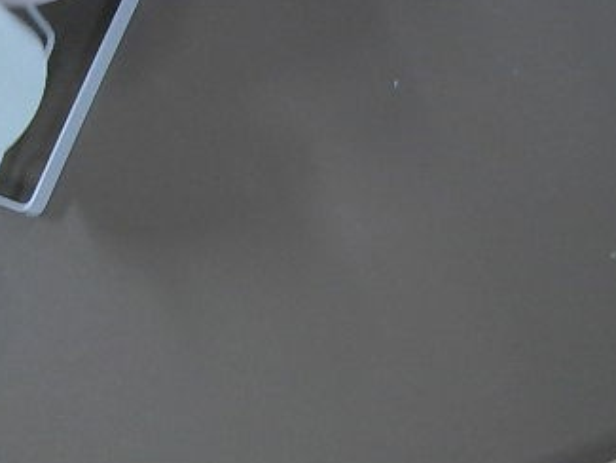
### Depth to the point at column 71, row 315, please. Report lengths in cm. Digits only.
44.1

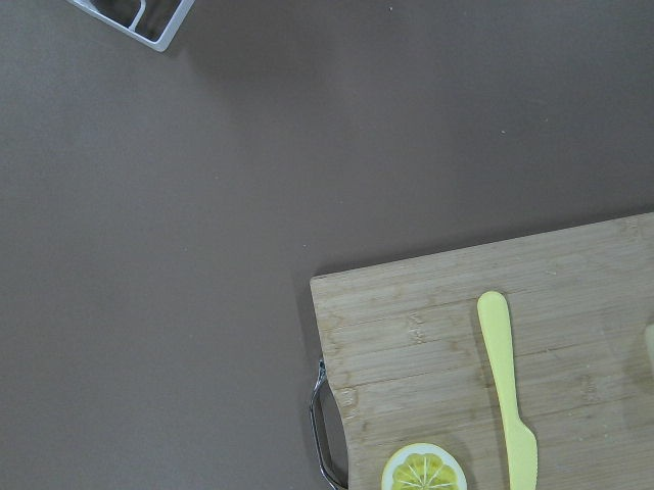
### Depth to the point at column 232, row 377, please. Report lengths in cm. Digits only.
37.2

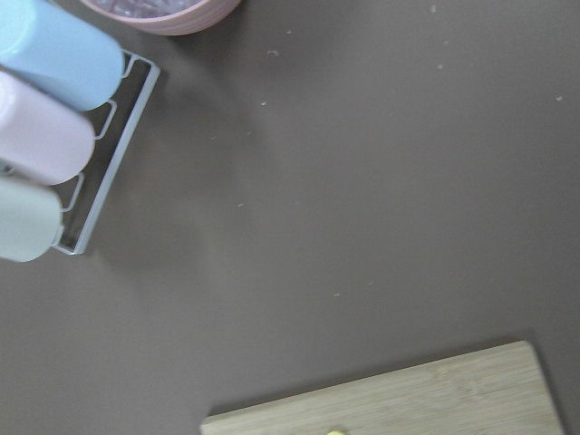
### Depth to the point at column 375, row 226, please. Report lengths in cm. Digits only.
42.4

